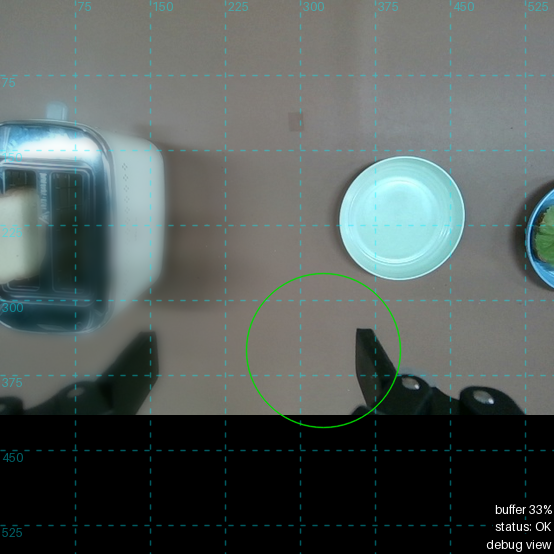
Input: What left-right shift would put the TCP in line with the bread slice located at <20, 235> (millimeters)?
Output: 282 mm to the left
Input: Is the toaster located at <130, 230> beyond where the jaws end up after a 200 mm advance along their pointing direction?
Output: yes
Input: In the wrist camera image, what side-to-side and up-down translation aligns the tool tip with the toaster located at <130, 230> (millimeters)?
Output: 176 mm to the left and 16 mm up
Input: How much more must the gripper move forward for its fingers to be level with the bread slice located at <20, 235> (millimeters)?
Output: 211 mm
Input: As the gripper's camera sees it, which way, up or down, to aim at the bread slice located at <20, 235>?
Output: up
